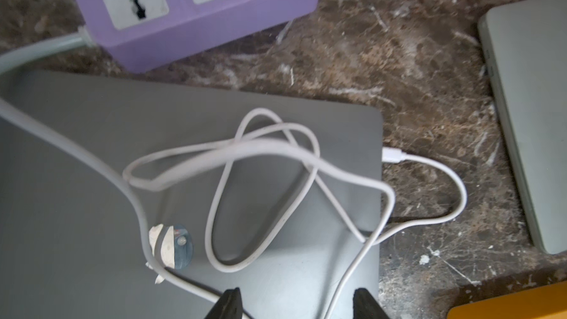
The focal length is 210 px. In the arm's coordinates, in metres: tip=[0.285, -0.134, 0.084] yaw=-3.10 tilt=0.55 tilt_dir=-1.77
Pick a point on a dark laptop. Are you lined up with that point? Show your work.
Dark laptop: pixel (76, 204)
Where the gripper would land: (282, 259)
Gap right in the image ~ -0.135 m
Gap up in the image ~ 0.039 m
Image right, in the arm's axes = (cos(yaw), sin(yaw)) = (cos(-3.10), sin(-3.10)) = (-0.999, -0.042)
Image up, in the arm's axes = (-sin(yaw), cos(yaw)) = (0.042, -0.999)
Move = gap right * image right + gap up * image up = -0.135 * (-0.999, -0.042) + 0.039 * (0.042, -0.999) = (0.137, -0.033) m
Target = tip + move = (0.285, -0.134) + (0.137, -0.033) = (0.422, -0.167) m
Distance to move = sqrt(0.137**2 + (-0.033)**2) = 0.141 m
Lined up (within 0.02 m)? 0.141 >= 0.02, so no
